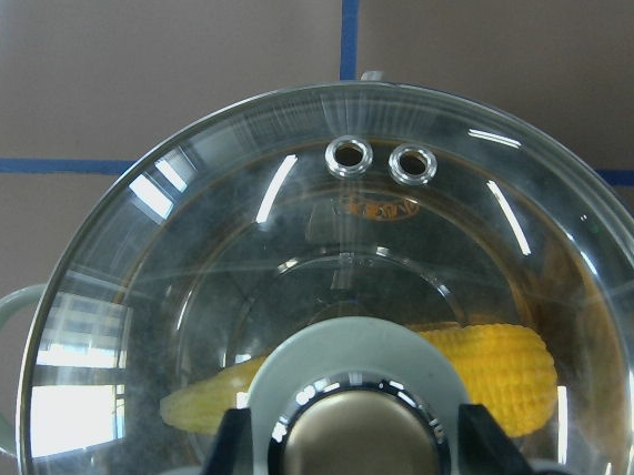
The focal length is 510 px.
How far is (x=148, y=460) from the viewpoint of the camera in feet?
0.750

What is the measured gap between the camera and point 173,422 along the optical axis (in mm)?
237

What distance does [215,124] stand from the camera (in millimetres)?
197

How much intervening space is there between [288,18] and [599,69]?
0.660 ft

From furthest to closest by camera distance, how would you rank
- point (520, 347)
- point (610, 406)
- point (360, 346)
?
point (520, 347), point (610, 406), point (360, 346)

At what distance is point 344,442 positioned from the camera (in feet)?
0.412

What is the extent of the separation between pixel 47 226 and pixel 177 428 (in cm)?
17.5

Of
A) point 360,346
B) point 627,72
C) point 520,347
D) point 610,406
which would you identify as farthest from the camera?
point 627,72

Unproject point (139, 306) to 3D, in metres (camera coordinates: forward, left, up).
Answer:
(0.214, 0.074, -0.029)

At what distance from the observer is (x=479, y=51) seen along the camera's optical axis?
0.327m

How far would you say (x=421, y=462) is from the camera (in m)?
0.125

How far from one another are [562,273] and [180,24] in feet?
0.918

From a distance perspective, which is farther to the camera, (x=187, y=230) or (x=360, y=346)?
(x=187, y=230)

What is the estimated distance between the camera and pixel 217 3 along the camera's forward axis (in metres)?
0.340

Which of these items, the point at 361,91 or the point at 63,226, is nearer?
the point at 361,91

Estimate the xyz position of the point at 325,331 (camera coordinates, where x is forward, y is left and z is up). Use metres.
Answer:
(0.151, -0.003, -0.028)

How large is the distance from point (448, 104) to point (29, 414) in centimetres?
19.0

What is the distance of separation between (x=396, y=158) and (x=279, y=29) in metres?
0.174

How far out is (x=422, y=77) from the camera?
12.91 inches

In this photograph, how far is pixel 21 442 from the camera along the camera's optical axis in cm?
18.2

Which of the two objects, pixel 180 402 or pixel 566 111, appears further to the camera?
pixel 566 111

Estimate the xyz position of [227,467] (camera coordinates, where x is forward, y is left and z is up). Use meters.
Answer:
(0.119, 0.021, -0.053)

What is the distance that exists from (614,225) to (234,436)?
14.7 centimetres
